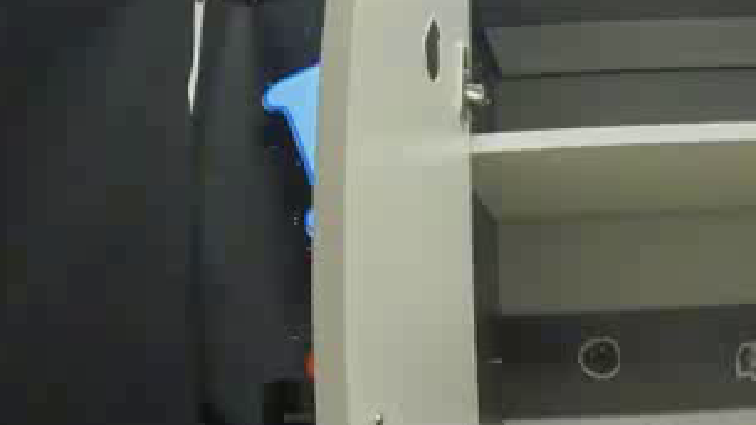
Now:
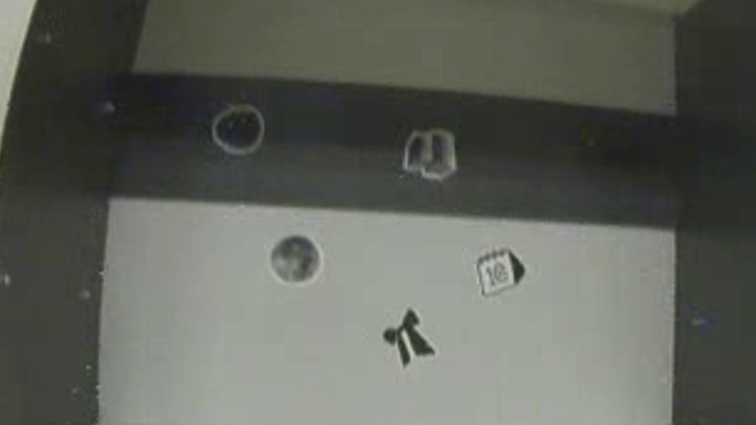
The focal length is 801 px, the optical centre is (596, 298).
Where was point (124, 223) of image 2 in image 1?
out of view
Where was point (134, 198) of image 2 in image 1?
[524, 420]
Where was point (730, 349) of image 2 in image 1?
out of view
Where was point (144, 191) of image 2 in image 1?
[531, 413]
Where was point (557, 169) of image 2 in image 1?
out of view
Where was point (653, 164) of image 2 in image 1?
out of view
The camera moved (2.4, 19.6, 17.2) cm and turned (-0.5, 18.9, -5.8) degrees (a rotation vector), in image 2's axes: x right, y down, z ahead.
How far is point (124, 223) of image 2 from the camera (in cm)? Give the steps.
Match in image 1: out of view, so can't triangulate
Estimated depth ≈ 54.1 cm
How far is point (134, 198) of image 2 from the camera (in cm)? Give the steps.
Match in image 1: (524, 420)
Lens distortion: too large to triangulate
Estimated depth ≈ 54.3 cm
